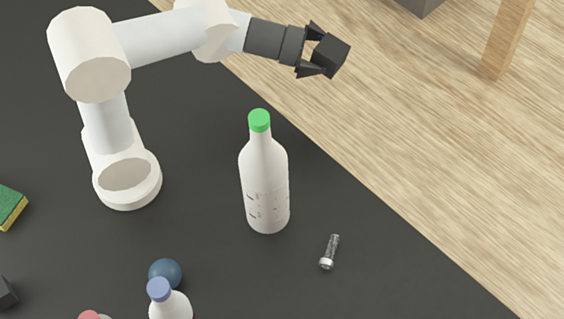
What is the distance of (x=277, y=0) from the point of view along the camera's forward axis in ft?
7.504

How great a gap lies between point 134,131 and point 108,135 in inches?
3.82

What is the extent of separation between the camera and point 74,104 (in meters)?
1.336

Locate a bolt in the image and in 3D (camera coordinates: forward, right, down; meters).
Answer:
(329, 253), at (1.136, 0.080, 0.158)

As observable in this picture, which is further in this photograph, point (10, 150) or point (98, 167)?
point (10, 150)

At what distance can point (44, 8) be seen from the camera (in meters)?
1.472

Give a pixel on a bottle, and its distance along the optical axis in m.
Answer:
(264, 177), 1.016 m

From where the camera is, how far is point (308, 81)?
2.107 meters

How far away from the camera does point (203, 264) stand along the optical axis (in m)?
1.153

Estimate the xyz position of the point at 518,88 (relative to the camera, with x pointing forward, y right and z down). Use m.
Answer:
(2.072, 0.723, -0.217)

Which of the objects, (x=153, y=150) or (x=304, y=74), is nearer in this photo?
(x=304, y=74)

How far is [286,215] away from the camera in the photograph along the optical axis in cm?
116.1

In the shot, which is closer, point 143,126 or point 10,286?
point 10,286

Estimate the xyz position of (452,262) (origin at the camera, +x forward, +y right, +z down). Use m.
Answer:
(1.143, 0.288, 0.175)

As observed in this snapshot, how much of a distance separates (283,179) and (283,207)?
0.089m

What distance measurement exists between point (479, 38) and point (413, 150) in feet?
1.616

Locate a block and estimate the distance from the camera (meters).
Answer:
(330, 54), 1.154 meters

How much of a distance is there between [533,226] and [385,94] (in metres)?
0.578

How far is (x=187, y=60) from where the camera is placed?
4.545 ft

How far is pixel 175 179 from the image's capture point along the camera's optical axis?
4.073 feet

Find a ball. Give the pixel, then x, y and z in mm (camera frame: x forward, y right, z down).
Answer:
(166, 271), at (1092, -186, 181)
